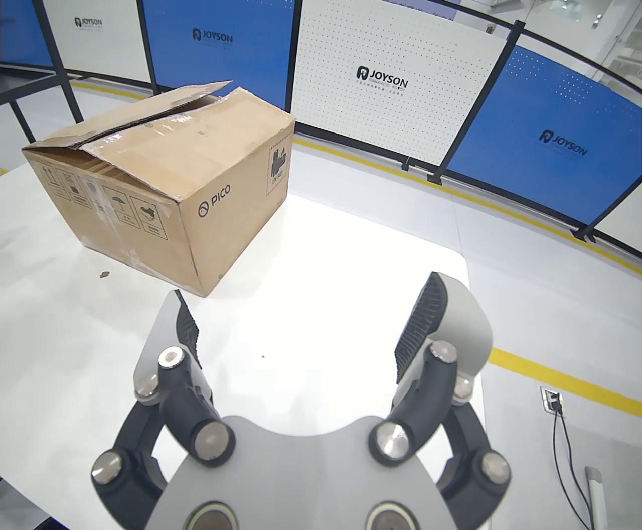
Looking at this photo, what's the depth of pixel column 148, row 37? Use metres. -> Around 2.03m.
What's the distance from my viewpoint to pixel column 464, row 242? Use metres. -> It's 1.70m away.
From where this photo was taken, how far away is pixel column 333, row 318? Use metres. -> The depth is 0.37m.
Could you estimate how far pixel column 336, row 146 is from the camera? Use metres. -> Roughly 2.33m.
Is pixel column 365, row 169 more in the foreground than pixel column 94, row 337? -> no
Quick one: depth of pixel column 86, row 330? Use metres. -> Around 0.30m.
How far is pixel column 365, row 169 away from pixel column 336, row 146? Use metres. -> approx 0.45m
